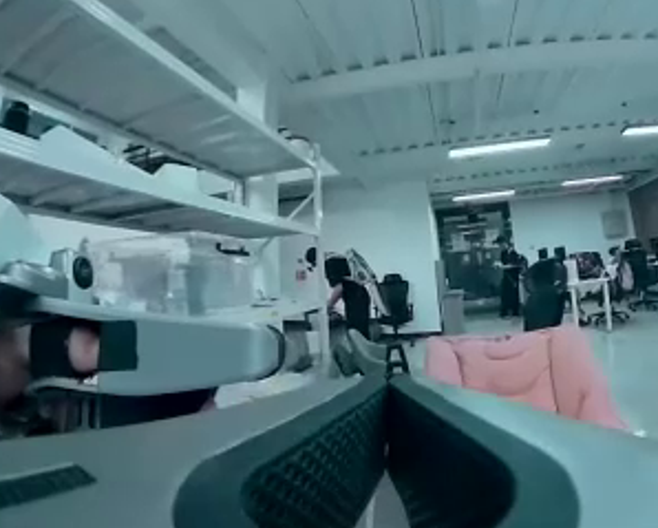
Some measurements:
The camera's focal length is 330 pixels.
Could you estimate how far pixel [411, 47] is from the camera?

2.22 m.

How far into the scene is pixel [508, 224], counting from the camera?

4.91 m.

Can you estimate how far pixel [508, 224] is from pixel [628, 58]?

3.39 m.

Which is at a greater distance from the camera, pixel [575, 230] or pixel [628, 58]?

Pixel [575, 230].

From where this photo was taken, how far away is pixel [314, 34]?

2.13 m.

